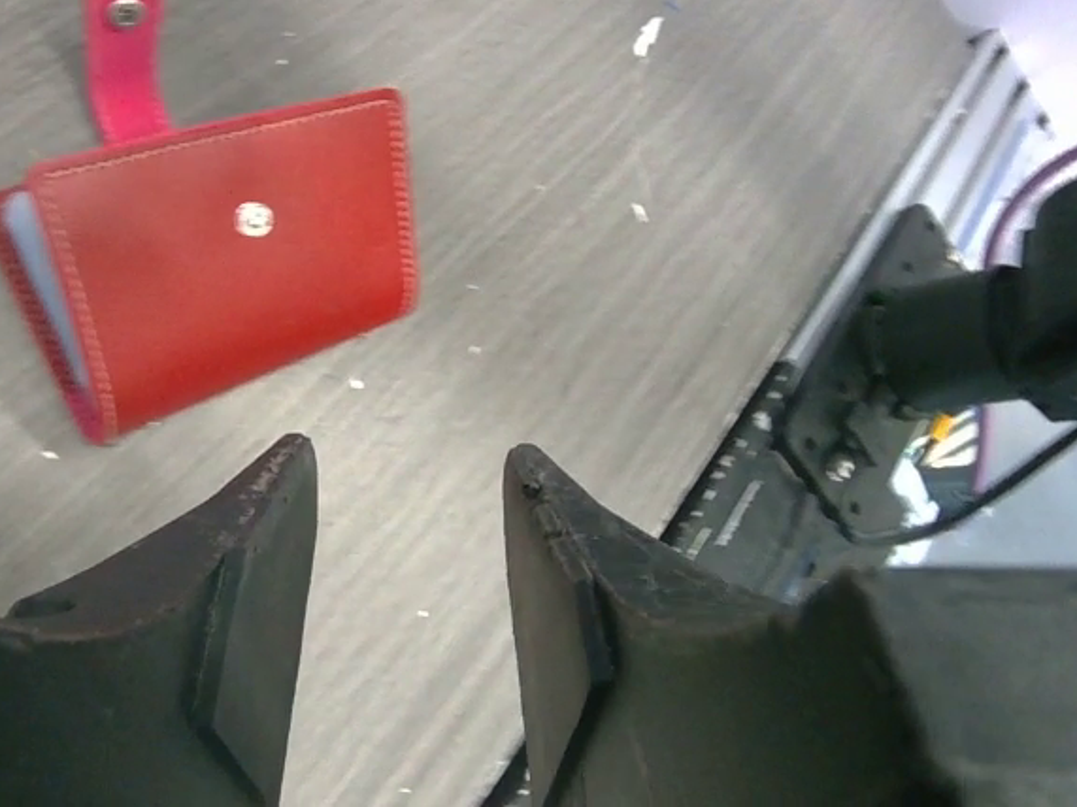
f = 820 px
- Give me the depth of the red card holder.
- The red card holder is at a depth of 22.0 centimeters.
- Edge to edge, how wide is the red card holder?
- The real width of the red card holder is roughly 6.9 centimeters.
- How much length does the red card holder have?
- The estimate for the length of the red card holder is 11.8 centimeters.
